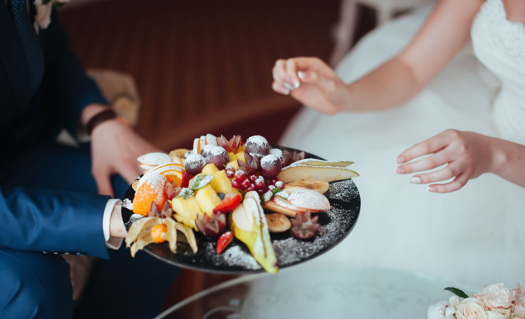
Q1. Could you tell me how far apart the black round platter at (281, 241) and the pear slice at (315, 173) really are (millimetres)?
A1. It's about 130 millimetres.

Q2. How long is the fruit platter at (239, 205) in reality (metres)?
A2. Around 0.295 metres long.

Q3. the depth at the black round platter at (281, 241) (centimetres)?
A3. Around 61.1 centimetres.

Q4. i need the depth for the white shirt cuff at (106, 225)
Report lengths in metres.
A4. The white shirt cuff at (106, 225) sits about 0.746 metres away.

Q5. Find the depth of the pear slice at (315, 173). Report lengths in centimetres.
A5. It's 70.1 centimetres away.

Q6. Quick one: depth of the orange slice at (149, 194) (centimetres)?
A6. 64.0 centimetres, roughly.

